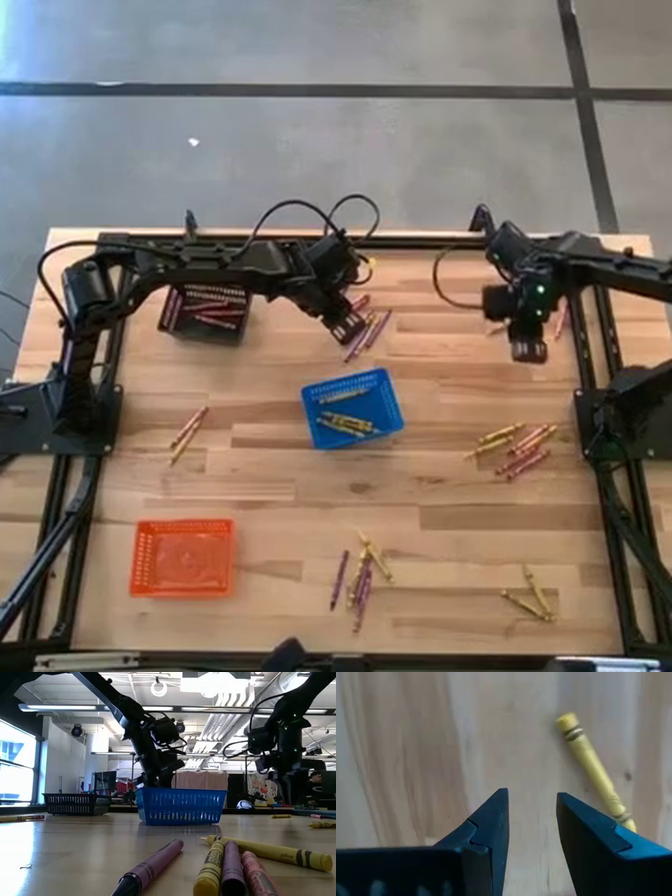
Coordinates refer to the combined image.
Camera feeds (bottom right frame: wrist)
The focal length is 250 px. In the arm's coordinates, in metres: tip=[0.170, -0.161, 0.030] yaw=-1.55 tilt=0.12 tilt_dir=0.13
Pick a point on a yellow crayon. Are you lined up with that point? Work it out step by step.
Yellow crayon: pixel (592, 767)
Where the gripper would land: (534, 773)
Error right in the picture ≈ 0.033 m
Error up in the picture ≈ 0.004 m
Picture right, in the arm's axes = (cos(yaw), sin(yaw)) = (cos(-1.55), sin(-1.55)) = (0.021, -1.000)
Picture up, in the arm's axes = (-sin(yaw), cos(yaw)) = (1.000, 0.021)
Move = error right × picture right + error up × picture up = 0.033 × (0.021, -1.000) + 0.004 × (1.000, 0.021) = (0.005, -0.033) m
Target = tip + move = (0.170, -0.161) + (0.005, -0.033) = (0.175, -0.194) m
Length of the move = √(0.005² + (-0.033)²) = 0.033 m
Lined up (within 0.02 m)? 0.033 ≥ 0.02, so no
